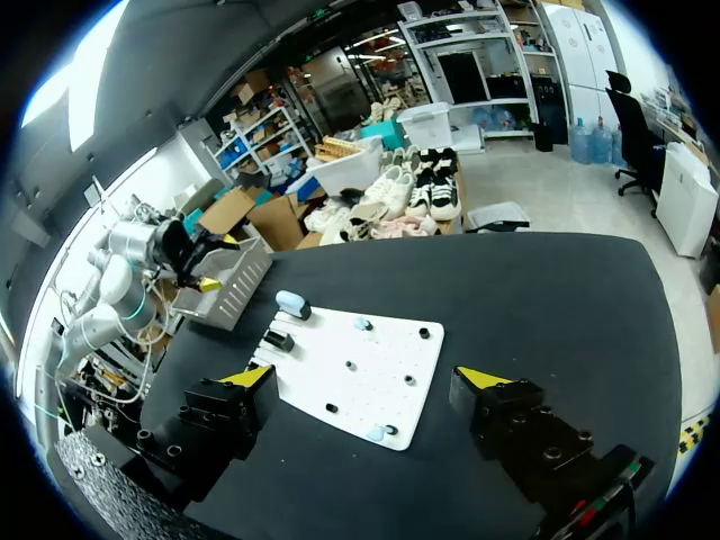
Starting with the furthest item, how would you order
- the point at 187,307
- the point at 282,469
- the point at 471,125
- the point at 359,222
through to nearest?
the point at 471,125
the point at 359,222
the point at 187,307
the point at 282,469

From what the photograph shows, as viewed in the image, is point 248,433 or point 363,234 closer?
point 248,433

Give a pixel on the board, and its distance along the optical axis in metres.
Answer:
(383, 360), 0.280 metres

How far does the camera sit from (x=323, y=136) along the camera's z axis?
3004 millimetres

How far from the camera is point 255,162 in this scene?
365.1 centimetres

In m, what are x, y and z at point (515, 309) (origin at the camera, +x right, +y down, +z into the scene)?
(0.189, 0.034, 0.254)

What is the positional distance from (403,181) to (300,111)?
9.047 ft

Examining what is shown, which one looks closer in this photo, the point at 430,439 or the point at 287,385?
the point at 430,439

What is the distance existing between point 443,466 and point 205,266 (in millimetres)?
846

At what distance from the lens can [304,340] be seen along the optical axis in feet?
1.161

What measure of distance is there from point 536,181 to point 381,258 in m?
2.018

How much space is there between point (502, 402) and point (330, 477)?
25.4cm

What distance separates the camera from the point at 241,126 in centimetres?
304.1

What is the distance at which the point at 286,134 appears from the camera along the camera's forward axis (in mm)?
3047

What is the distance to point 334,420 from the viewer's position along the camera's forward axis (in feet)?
0.817

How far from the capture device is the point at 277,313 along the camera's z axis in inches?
16.77

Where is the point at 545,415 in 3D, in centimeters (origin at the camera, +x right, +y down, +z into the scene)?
(6.1, 4.5, 5.4)

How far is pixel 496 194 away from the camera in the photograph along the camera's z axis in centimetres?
164.5
